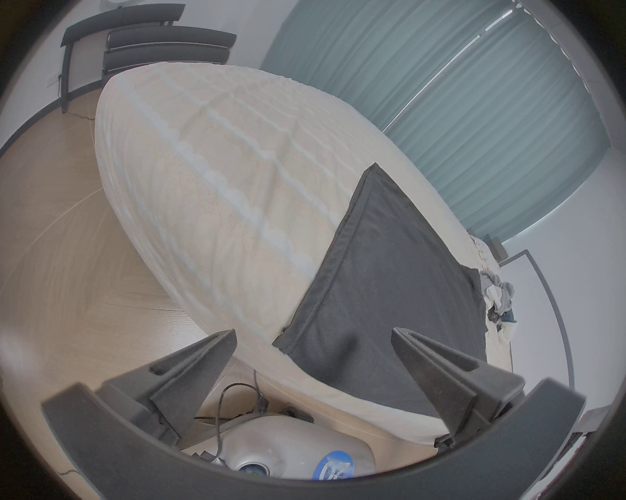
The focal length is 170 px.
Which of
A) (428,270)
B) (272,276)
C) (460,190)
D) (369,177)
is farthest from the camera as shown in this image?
(460,190)

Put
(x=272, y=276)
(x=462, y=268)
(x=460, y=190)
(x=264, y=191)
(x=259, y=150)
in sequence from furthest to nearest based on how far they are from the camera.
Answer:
(x=460, y=190) > (x=462, y=268) > (x=259, y=150) > (x=264, y=191) > (x=272, y=276)

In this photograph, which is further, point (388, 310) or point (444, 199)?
point (444, 199)

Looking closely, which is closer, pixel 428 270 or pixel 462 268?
pixel 428 270

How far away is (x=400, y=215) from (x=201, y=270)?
1.052 ft

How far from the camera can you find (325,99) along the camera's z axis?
62.2cm

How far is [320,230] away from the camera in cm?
16.9

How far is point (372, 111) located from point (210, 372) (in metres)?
1.835

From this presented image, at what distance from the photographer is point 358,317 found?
5.75 inches

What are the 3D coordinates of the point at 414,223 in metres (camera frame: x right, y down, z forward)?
(0.217, -0.058, 0.325)

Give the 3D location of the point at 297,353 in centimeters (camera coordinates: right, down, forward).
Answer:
(-1.2, 8.1, 12.0)

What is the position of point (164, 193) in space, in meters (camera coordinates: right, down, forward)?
(-0.127, -0.049, 0.112)

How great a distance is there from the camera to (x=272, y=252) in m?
0.131

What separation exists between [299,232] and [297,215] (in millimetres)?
20

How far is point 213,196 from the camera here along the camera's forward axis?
0.123 metres

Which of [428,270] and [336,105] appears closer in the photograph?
[428,270]

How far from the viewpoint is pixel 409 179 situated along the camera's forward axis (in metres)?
0.572

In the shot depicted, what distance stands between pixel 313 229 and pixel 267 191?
57mm

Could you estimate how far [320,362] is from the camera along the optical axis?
4.88 inches

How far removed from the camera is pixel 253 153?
6.68 inches

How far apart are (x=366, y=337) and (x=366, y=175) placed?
0.283 meters

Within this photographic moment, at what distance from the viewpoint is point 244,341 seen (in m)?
0.141

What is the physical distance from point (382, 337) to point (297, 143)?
28.1cm
